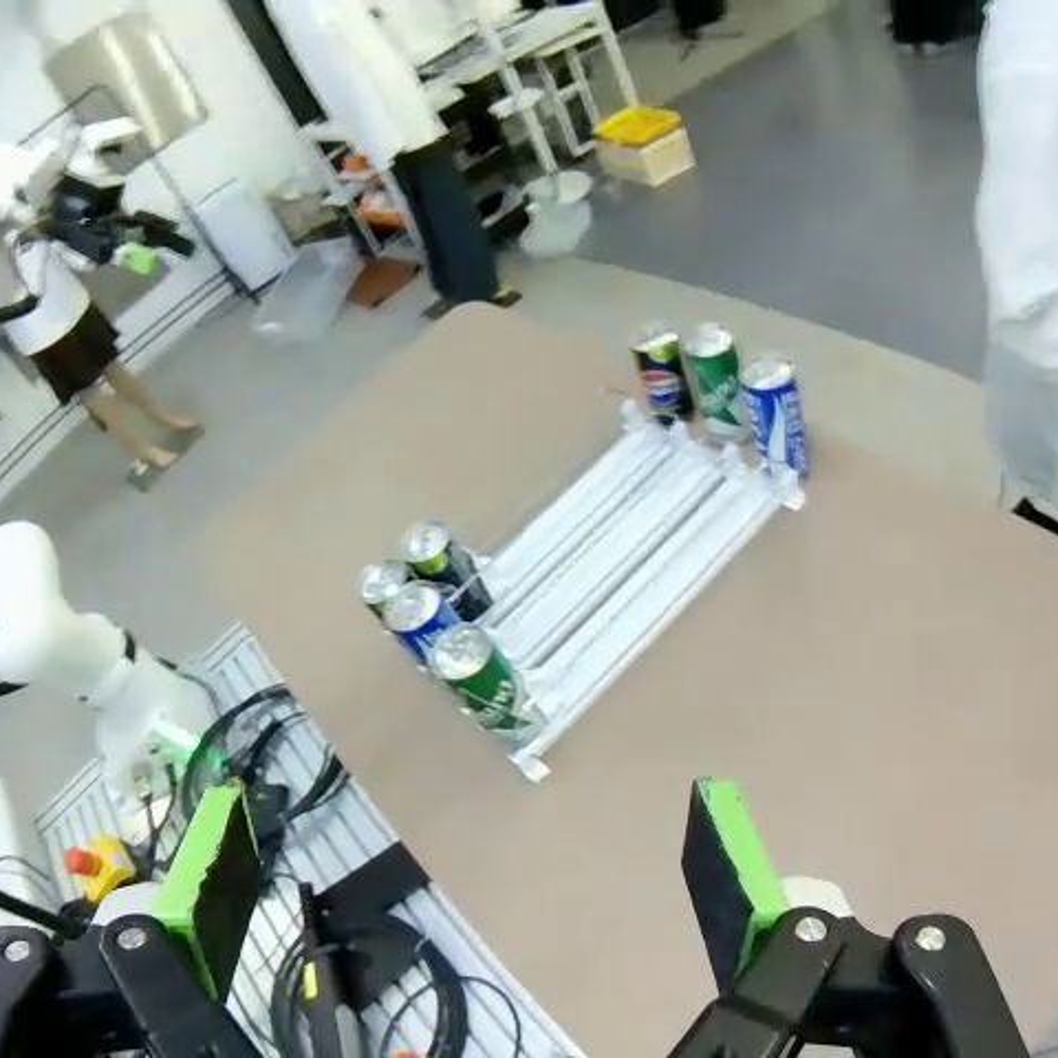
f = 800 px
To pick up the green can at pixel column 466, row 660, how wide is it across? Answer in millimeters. Roughly 46 millimeters
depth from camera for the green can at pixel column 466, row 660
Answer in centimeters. Roughly 61.6 centimeters
